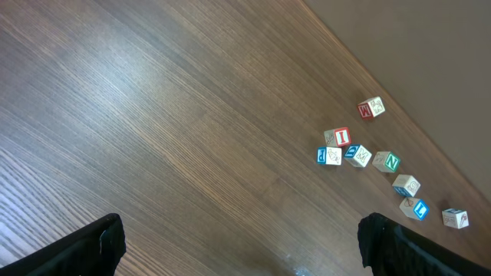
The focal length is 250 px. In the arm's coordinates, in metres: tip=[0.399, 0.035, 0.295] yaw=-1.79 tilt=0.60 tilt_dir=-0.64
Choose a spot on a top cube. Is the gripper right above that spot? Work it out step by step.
Top cube: at (370, 107)
Spot straight below the gripper: (192, 175)
Gap right in the image ≈ 0.318 m
Gap up in the image ≈ 0.124 m
Image right, in the arm's axes = (cos(yaw), sin(yaw)) = (cos(-1.79), sin(-1.79)) = (-0.217, -0.976)
Image up, in the arm's axes = (-sin(yaw), cos(yaw)) = (0.976, -0.217)
Move = gap right * image right + gap up * image up = 0.318 * (-0.217, -0.976) + 0.124 * (0.976, -0.217) = (0.052, -0.337) m
New position = tip + move = (0.399, 0.035) + (0.052, -0.337) = (0.451, -0.302) m
Distance to move = sqrt(0.052^2 + (-0.337)^2) = 0.341 m
Lined up (within 0.02 m)? 0.341 >= 0.02, so no
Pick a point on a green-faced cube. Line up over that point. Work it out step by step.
Green-faced cube: at (386, 162)
Spot straight below the gripper: (192, 175)
Gap right in the image ≈ 0.349 m
Gap up in the image ≈ 0.024 m
Image right, in the arm's axes = (cos(yaw), sin(yaw)) = (cos(-1.79), sin(-1.79)) = (-0.217, -0.976)
Image up, in the arm's axes = (-sin(yaw), cos(yaw)) = (0.976, -0.217)
Move = gap right * image right + gap up * image up = 0.349 * (-0.217, -0.976) + 0.024 * (0.976, -0.217) = (-0.052, -0.346) m
New position = tip + move = (0.399, 0.035) + (-0.052, -0.346) = (0.347, -0.311) m
Distance to move = sqrt((-0.052)^2 + (-0.346)^2) = 0.350 m
Lined up before the move (within 0.02 m)? 0.350 >= 0.02, so no
